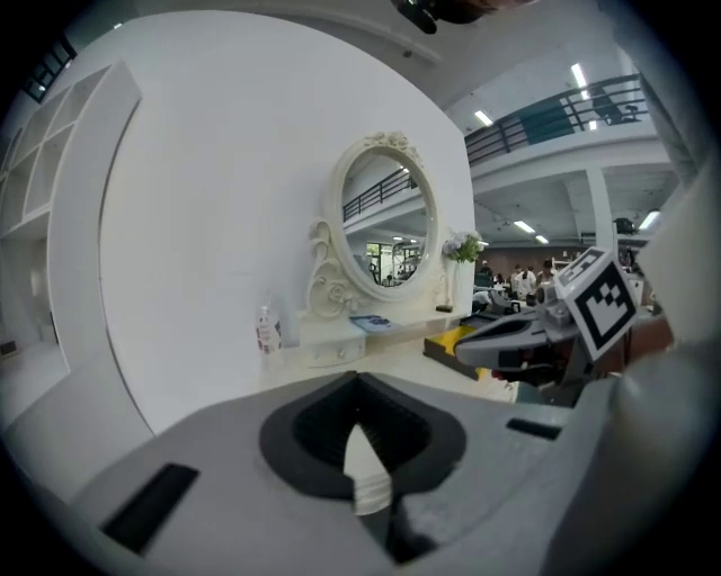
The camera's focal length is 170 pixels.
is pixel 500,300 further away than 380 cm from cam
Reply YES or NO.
NO
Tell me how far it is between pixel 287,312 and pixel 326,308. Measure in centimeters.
13.5 cm
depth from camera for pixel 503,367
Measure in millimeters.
127 mm
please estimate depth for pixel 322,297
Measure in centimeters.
52.3 cm
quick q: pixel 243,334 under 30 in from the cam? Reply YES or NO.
YES
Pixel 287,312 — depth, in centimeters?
54.3 cm
